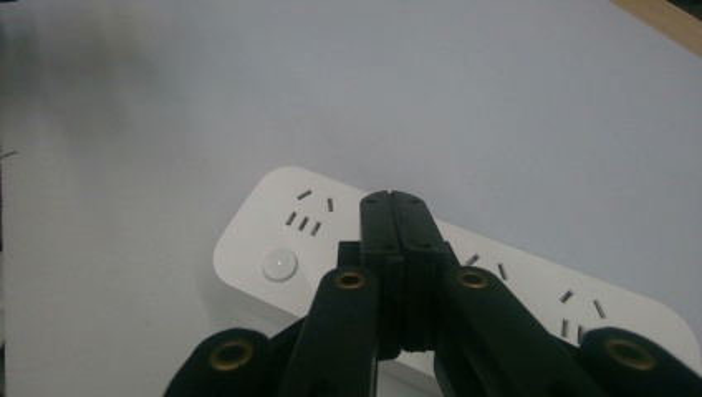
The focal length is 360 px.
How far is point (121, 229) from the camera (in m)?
0.199
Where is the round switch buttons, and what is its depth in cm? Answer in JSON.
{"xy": [278, 265], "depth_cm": 15.7}
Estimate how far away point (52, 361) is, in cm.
16.2
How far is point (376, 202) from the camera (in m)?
0.108
